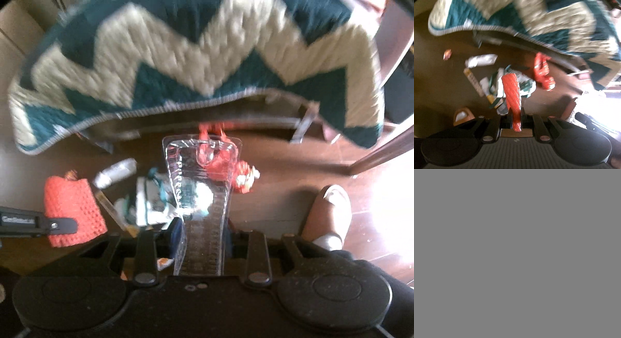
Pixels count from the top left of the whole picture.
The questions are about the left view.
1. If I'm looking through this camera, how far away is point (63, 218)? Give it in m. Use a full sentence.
The range from the camera to point (63, 218) is 0.192 metres.
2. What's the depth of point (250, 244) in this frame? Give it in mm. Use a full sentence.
Looking through the camera, point (250, 244) is about 80 millimetres away.
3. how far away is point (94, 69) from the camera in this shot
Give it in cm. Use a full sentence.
The estimated depth of point (94, 69) from the camera is 20.6 centimetres.
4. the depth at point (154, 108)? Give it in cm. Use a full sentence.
The camera is separated from point (154, 108) by 32.1 centimetres.
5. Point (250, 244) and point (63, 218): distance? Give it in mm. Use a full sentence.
Measured in 3D, the distance from point (250, 244) to point (63, 218) is 230 millimetres.
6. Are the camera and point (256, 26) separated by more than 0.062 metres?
yes
